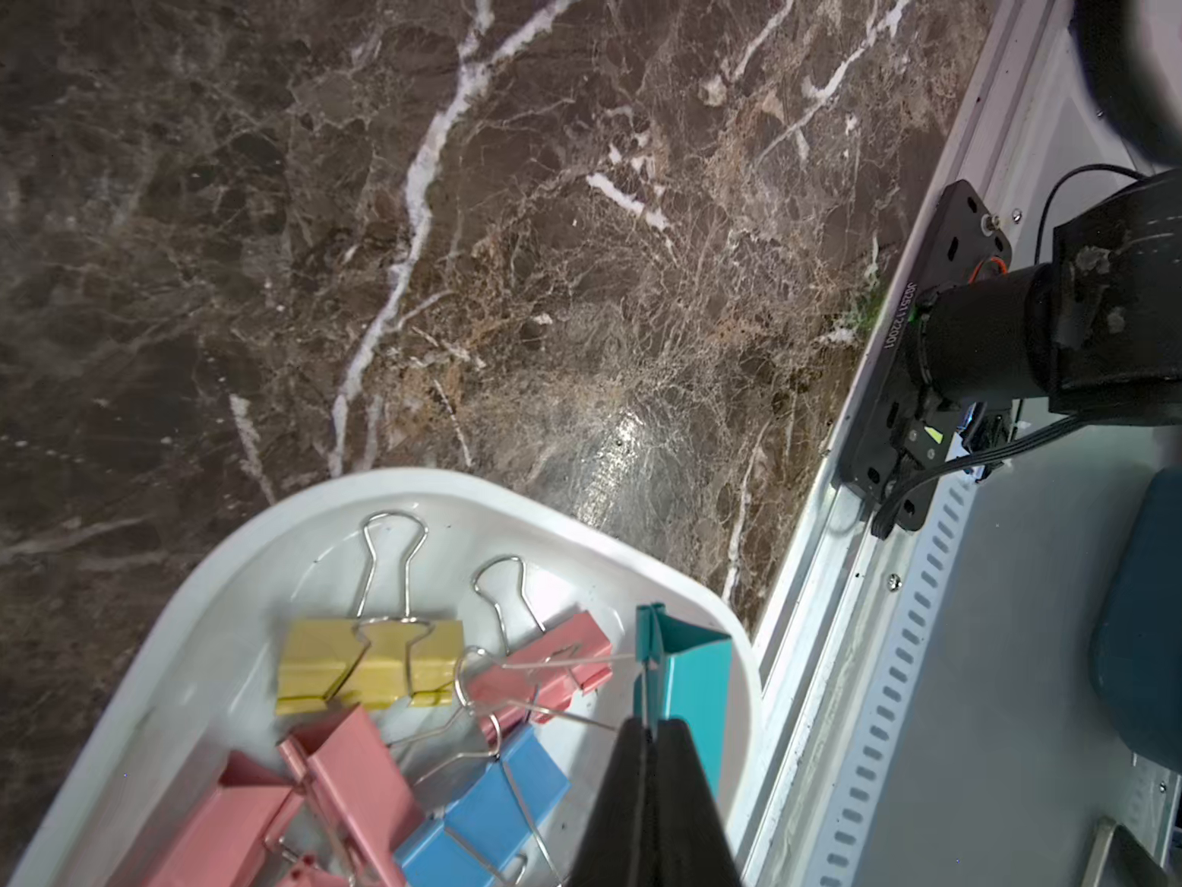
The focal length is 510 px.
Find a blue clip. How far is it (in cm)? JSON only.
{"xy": [485, 825], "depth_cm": 16.2}
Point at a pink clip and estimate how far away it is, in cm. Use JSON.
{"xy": [333, 752], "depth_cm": 14.5}
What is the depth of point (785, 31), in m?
0.253
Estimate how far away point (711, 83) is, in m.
0.233
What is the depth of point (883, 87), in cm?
28.6
